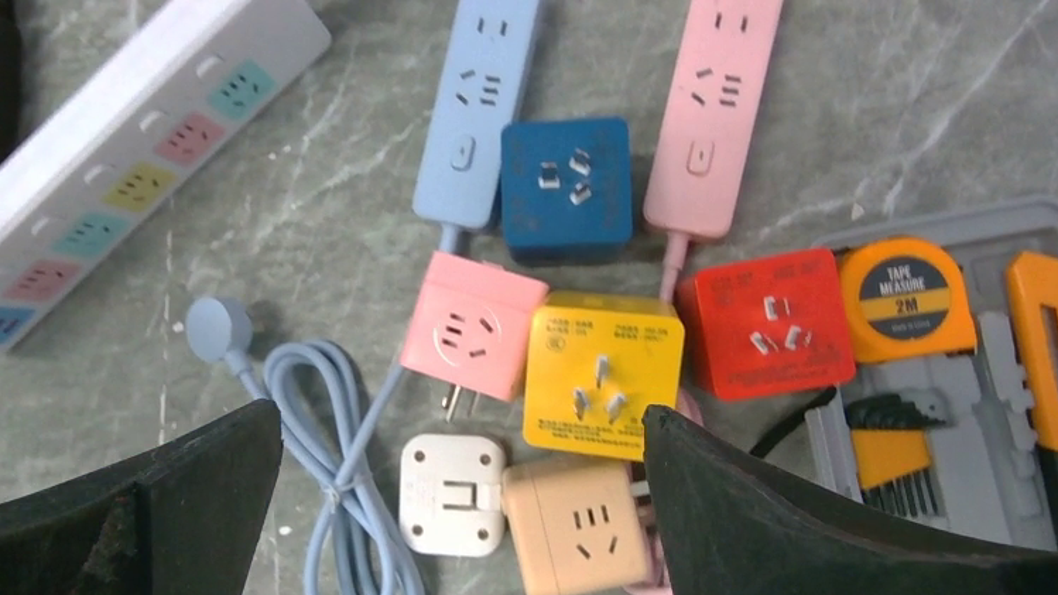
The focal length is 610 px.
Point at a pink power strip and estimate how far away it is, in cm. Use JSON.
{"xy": [706, 130], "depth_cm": 30.7}
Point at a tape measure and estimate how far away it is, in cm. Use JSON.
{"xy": [906, 303], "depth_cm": 28.8}
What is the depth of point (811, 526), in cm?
7.5
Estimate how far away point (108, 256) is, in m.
0.39
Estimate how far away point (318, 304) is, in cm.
36.7
